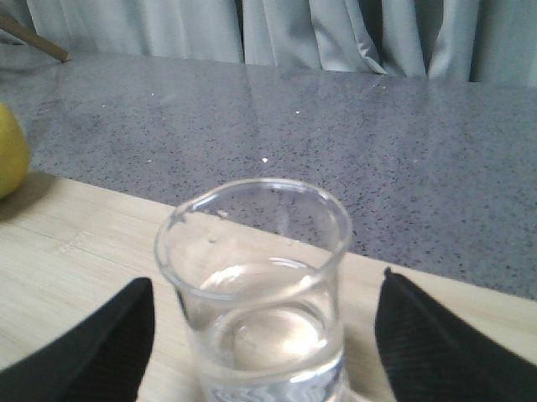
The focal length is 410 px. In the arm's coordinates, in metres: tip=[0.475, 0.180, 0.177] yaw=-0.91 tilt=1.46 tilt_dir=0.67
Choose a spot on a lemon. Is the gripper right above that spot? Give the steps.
Lemon: at (13, 146)
Going straight down, the gripper lands at: (284, 381)
Gap right in the image: about -0.146 m
Gap up in the image: about 0.138 m
Image right, in the arm's axes = (cos(yaw), sin(yaw)) = (cos(-0.91), sin(-0.91)) = (0.614, -0.790)
Image up, in the arm's axes = (-sin(yaw), cos(yaw)) = (0.790, 0.614)
Move = gap right * image right + gap up * image up = -0.146 * (0.614, -0.790) + 0.138 * (0.790, 0.614) = (0.019, 0.200) m
New position = tip + move = (0.475, 0.180) + (0.019, 0.200) = (0.494, 0.380) m
Distance to move = sqrt(0.019^2 + 0.200^2) = 0.201 m
Lined up (within 0.02 m)? 0.201 >= 0.02, so no
